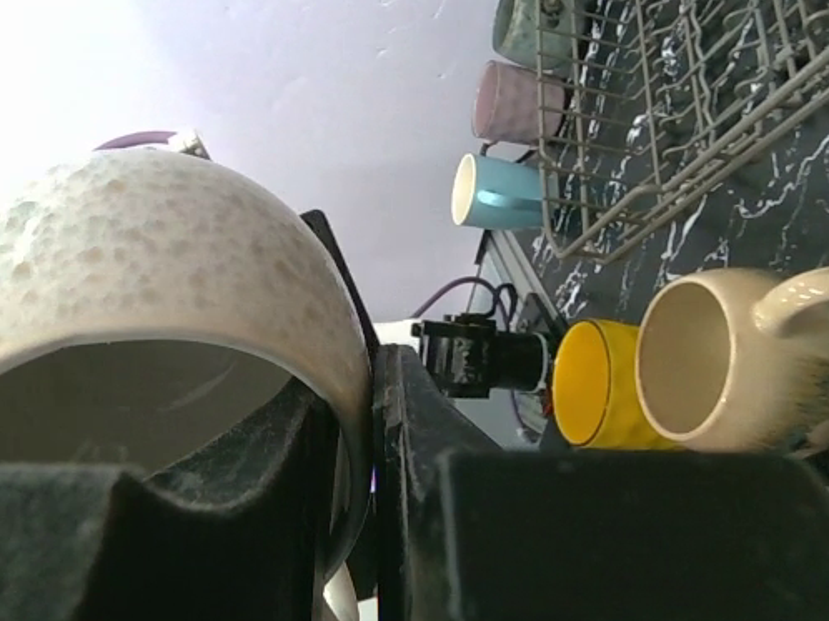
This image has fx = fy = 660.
Compared with the blue cup @ (498, 193), does the speckled cup @ (120, 307) need the focus ring turned more toward minimum focus?
1) no
2) yes
=> 2
A mislabeled point sits on the blue cup @ (498, 193) although it was supposed to mark the speckled cup @ (120, 307). Is the mistake an offset to the left or right?
1) right
2) left
=> 1
If the camera rolled a full turn around its lens axis, which side of the image would the speckled cup @ (120, 307) be on, left or right?
1) left
2) right
=> 1
